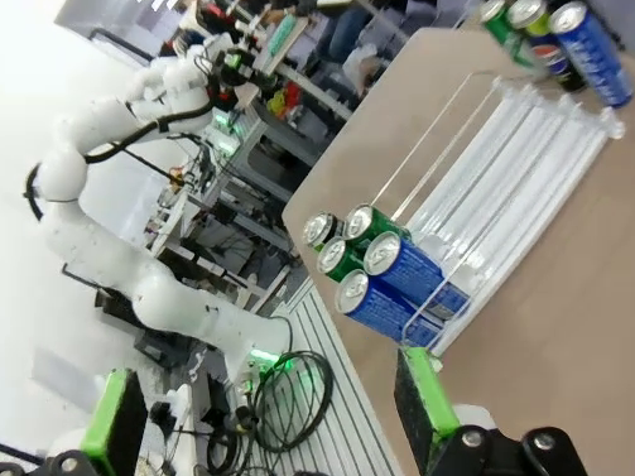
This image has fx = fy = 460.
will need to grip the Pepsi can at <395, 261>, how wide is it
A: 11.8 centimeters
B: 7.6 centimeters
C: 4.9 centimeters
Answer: C
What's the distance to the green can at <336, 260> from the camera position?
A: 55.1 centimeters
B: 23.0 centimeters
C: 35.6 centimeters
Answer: A
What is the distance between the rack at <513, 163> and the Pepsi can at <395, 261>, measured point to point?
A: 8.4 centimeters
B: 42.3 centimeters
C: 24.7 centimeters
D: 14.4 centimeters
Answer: C
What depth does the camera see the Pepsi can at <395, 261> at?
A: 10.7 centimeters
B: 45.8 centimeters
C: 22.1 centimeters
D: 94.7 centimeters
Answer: B
